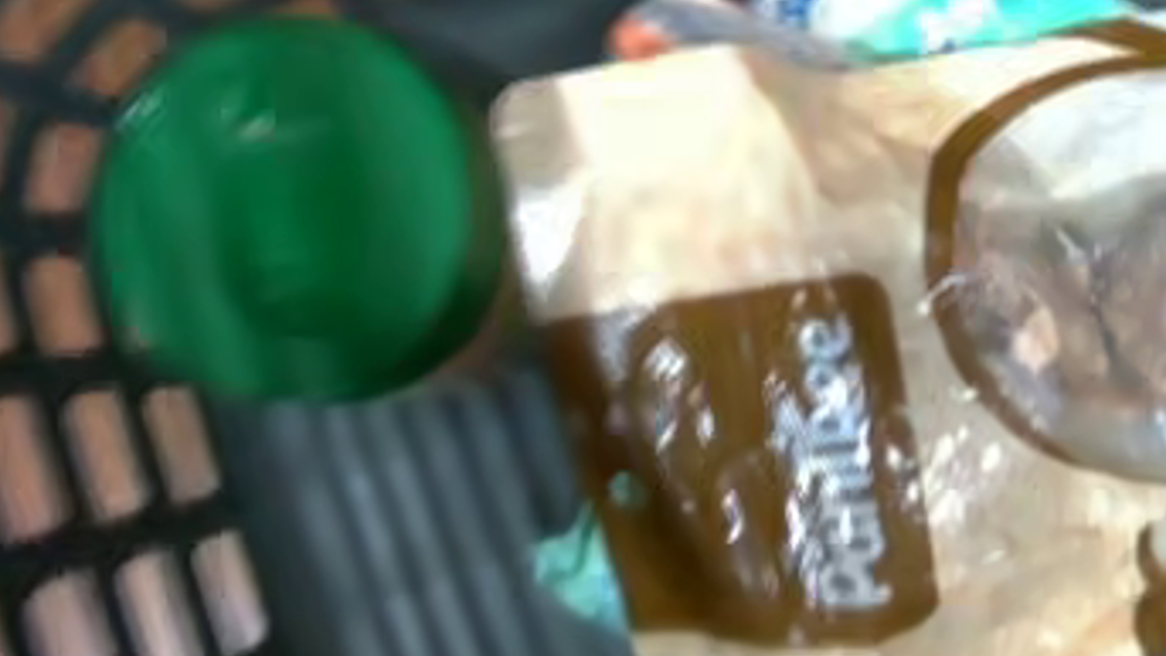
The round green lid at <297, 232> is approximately 0.068 m in width.
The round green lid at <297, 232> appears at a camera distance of 0.184 m.
